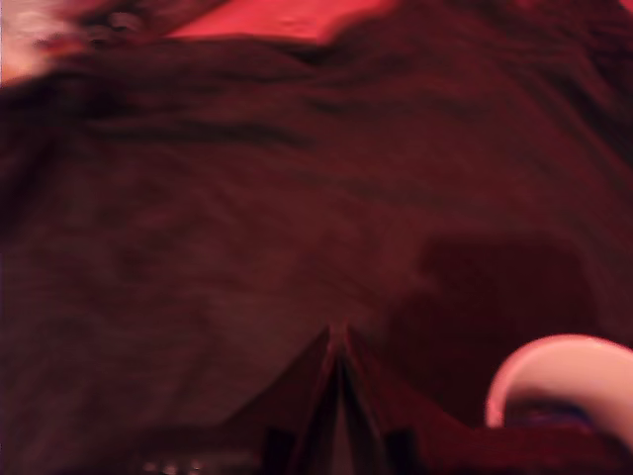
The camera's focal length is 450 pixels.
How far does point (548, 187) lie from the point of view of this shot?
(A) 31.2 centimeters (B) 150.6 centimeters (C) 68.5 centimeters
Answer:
(A) 31.2 centimeters
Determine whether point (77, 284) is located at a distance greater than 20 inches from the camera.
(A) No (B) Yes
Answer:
(A) No
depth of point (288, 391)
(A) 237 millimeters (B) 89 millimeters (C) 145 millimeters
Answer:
(B) 89 millimeters
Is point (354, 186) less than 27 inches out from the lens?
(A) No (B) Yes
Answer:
(B) Yes
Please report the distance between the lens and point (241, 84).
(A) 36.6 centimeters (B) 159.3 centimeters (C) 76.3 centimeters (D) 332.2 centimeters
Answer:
(A) 36.6 centimeters
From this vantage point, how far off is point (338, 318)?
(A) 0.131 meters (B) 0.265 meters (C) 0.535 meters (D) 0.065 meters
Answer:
(B) 0.265 meters
